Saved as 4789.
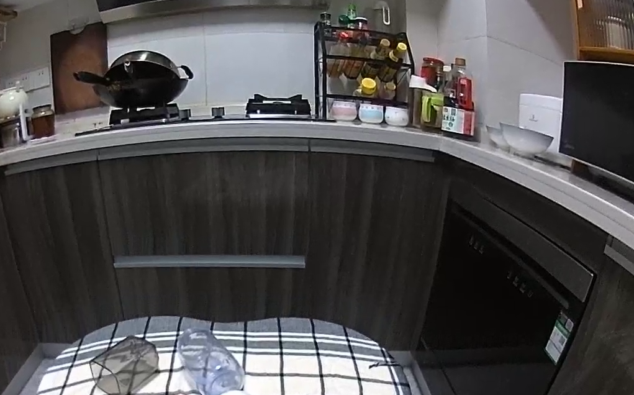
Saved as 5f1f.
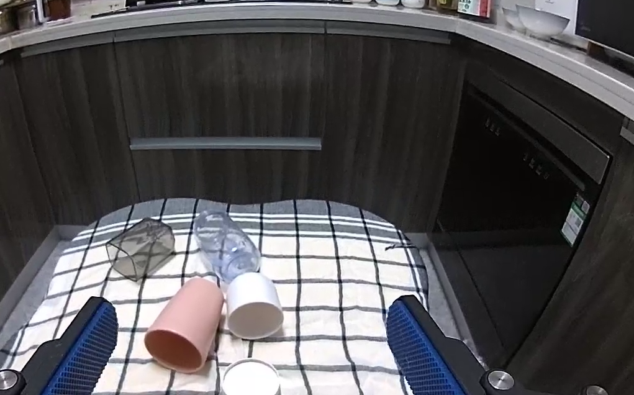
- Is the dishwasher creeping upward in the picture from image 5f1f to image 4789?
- No
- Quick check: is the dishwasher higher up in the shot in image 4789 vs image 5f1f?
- No
